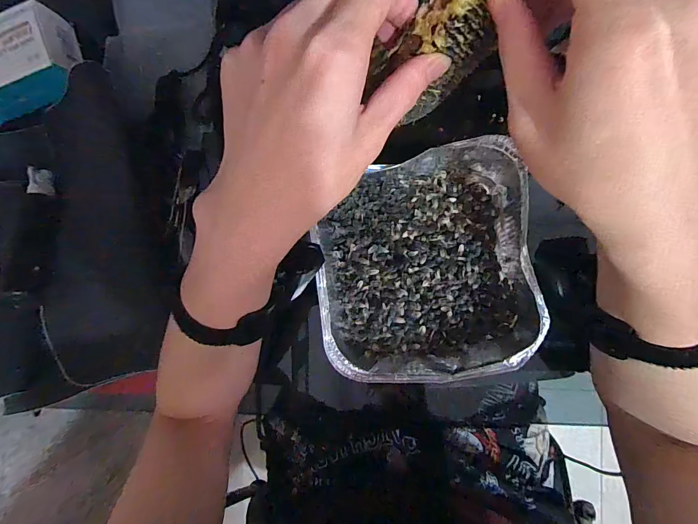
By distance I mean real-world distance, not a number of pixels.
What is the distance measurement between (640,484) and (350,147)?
34.4cm

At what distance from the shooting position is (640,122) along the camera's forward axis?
134mm

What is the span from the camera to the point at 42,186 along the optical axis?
0.360m

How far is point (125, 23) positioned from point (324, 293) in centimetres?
35.7

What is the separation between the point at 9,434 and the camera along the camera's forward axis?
451mm

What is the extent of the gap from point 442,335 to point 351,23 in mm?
273

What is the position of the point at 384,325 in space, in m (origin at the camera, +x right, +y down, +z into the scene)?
(0.035, 0.062, 0.344)

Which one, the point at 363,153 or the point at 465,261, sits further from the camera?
the point at 465,261

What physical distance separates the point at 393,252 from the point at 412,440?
1.027 feet

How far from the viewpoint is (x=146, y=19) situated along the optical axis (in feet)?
1.214

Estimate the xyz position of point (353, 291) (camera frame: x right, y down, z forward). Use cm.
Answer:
(0.5, 2.9, 34.3)

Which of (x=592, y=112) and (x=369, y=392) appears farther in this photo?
(x=369, y=392)

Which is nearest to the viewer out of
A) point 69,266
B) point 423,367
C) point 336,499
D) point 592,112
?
point 592,112

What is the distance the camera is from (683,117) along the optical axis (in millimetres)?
135

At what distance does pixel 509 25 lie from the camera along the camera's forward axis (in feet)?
0.530

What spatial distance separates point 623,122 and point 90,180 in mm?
465

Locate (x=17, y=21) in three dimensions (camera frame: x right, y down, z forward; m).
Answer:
(-0.300, -0.217, 0.321)

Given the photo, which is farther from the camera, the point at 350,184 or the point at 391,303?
the point at 391,303

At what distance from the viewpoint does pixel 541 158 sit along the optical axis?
16.5 cm

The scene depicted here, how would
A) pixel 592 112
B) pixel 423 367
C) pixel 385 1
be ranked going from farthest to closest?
pixel 423 367 > pixel 385 1 > pixel 592 112

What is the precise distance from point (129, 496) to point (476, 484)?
41.2 centimetres

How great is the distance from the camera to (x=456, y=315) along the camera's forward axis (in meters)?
0.343

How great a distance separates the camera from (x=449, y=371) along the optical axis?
321 mm
